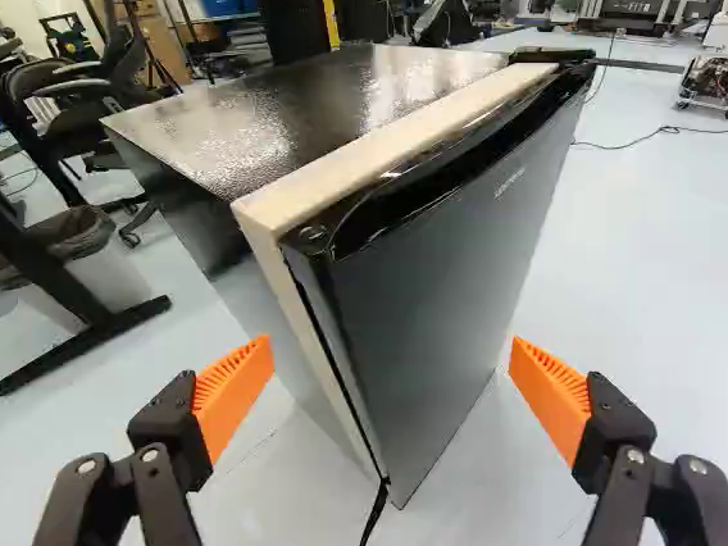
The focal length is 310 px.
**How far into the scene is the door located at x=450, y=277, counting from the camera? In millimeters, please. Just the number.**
299

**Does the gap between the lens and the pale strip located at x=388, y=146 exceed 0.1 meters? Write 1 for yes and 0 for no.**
1

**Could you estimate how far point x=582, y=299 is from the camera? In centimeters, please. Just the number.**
103.0

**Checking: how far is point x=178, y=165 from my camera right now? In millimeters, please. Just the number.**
262

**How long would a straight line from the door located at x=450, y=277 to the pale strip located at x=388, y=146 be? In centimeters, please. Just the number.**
13.7

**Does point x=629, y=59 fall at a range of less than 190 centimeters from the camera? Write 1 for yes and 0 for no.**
0

